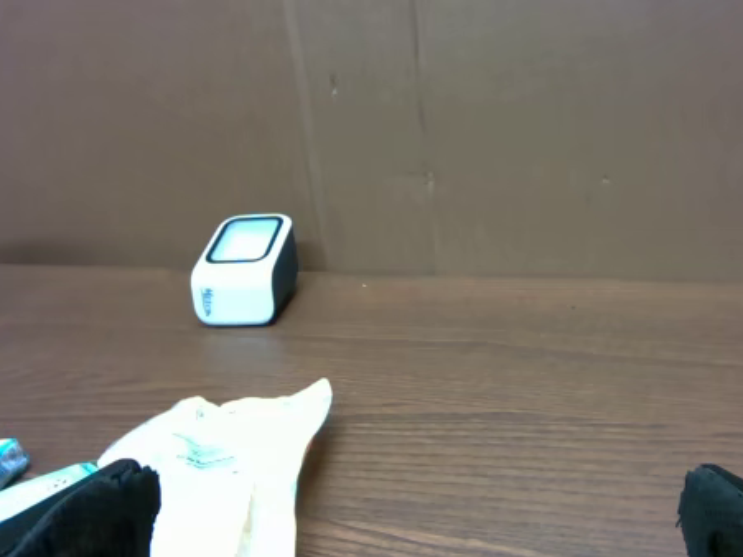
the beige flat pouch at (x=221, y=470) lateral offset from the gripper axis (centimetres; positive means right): -13.1
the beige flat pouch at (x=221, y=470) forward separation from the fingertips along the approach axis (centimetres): 18.3
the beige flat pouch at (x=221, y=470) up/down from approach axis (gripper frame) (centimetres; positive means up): -16.6
